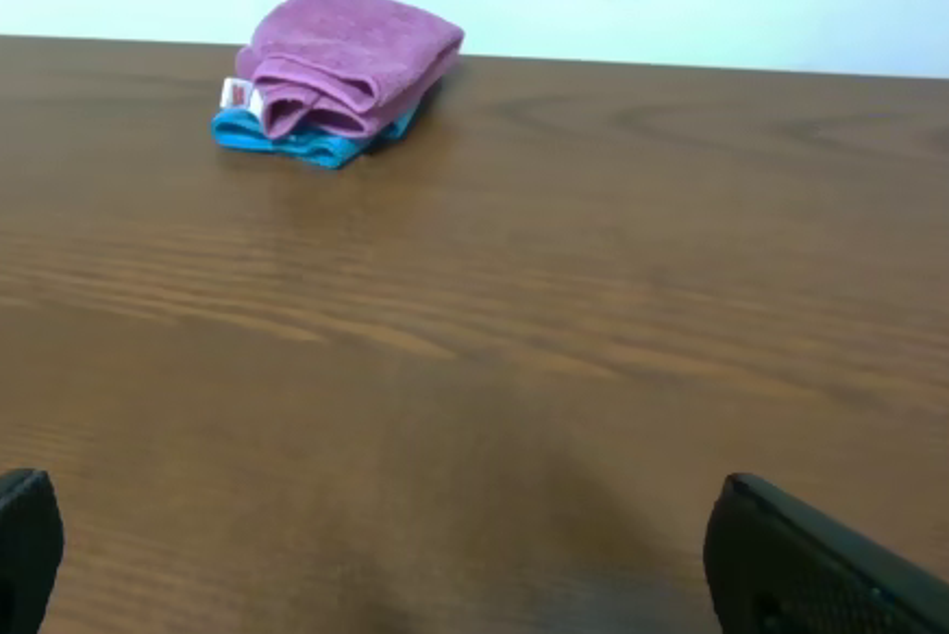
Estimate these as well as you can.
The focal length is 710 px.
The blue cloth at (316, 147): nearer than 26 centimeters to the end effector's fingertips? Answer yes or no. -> no
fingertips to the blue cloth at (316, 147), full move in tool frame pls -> 4.0 centimeters to the left; 6.6 centimeters down; 37.7 centimeters forward
